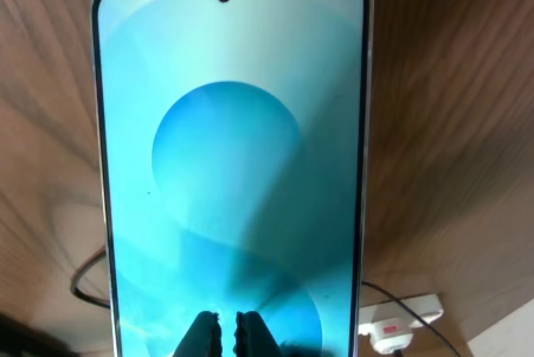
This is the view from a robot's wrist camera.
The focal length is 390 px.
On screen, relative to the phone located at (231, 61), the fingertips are lower.
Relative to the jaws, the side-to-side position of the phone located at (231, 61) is 0.002 metres right.
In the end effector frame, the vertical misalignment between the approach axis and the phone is 0.061 metres up.
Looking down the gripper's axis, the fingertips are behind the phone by 0.028 metres.
